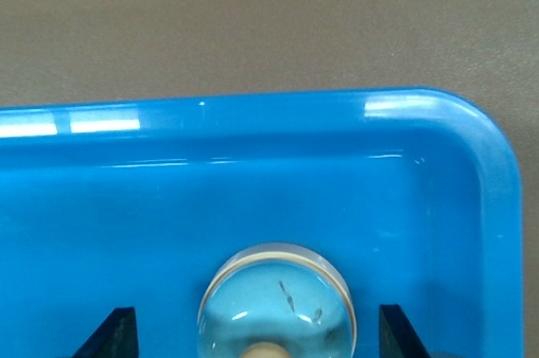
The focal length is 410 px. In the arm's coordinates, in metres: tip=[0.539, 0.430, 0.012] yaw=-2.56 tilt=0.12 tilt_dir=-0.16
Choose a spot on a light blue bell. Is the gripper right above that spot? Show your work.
Light blue bell: at (277, 326)
Where the gripper would land: (257, 312)
Error right in the picture ≈ 0.011 m
Error up in the picture ≈ 0.006 m (measured parallel to the ground, though from here the point appears below the landing spot)
Picture right, in the arm's axes = (cos(yaw), sin(yaw)) = (cos(-2.56), sin(-2.56)) = (-0.836, -0.549)
Picture up, in the arm's axes = (-sin(yaw), cos(yaw)) = (0.549, -0.836)
Move = error right × picture right + error up × picture up = 0.011 × (-0.836, -0.549) + 0.006 × (0.549, -0.836) = (-0.006, -0.011) m
Target = tip + move = (0.539, 0.430) + (-0.006, -0.011) = (0.533, 0.419) m
Length of the move = √((-0.006)² + (-0.011)²) = 0.013 m
Lined up (within 0.02 m)? 0.013 < 0.02, so yes
